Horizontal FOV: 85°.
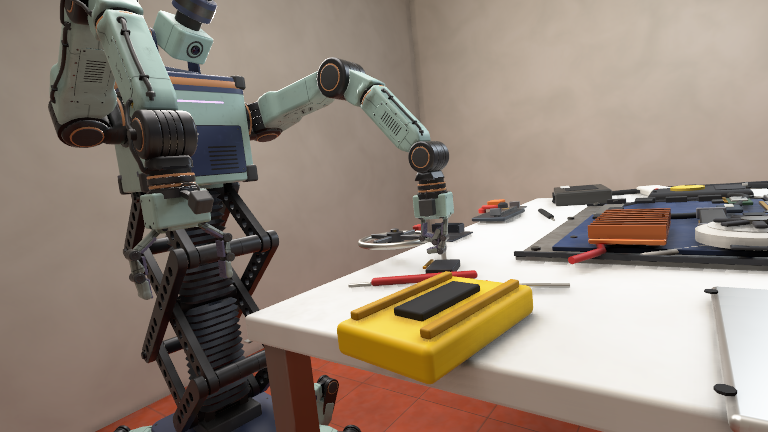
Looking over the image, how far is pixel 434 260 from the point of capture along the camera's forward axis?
38.25 inches

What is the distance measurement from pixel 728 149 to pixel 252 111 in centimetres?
295.6

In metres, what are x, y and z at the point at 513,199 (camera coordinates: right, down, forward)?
(1.091, -0.139, 3.511)

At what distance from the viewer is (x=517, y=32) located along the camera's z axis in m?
3.29

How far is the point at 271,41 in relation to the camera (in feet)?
8.30

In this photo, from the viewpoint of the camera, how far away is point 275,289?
251.8 centimetres

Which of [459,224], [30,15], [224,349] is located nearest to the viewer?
[224,349]

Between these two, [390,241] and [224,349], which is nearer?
[390,241]

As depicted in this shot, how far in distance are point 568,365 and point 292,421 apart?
0.52m

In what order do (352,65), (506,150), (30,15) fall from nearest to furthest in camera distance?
(352,65)
(30,15)
(506,150)

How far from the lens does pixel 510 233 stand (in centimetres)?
130.6

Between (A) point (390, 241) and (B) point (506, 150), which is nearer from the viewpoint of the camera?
(A) point (390, 241)

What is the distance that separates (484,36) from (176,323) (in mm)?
3262

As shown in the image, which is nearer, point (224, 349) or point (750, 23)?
point (224, 349)

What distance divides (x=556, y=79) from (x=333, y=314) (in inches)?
121.03

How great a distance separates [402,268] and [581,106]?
2.71 metres

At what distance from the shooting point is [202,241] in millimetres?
1099

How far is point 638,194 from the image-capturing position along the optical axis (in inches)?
76.60

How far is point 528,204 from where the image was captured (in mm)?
2010

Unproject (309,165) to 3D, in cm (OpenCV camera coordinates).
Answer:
(-49.4, -33.5, 276.3)

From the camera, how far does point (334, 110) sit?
2.97m

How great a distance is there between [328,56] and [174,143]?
255.8cm

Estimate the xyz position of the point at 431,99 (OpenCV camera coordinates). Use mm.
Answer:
(435, -1066, 3815)
